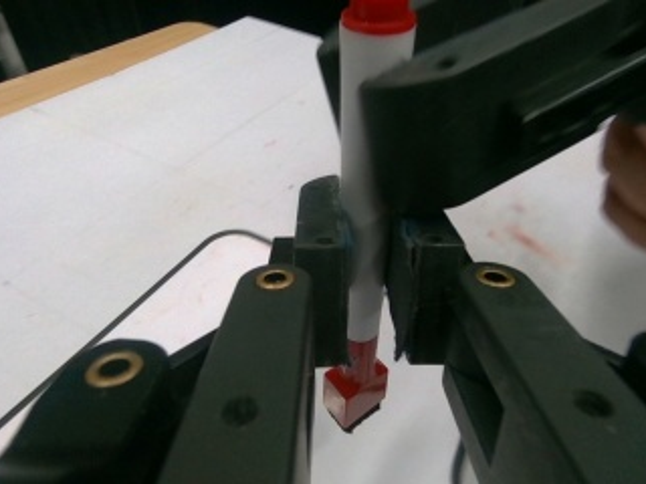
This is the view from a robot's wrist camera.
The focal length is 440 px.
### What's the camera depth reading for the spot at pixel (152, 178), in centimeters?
29.1cm.

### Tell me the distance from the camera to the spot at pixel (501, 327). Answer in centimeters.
6.5cm.

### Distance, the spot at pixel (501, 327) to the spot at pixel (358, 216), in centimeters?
4.1cm.

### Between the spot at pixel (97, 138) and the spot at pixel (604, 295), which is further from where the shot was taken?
The spot at pixel (97, 138).

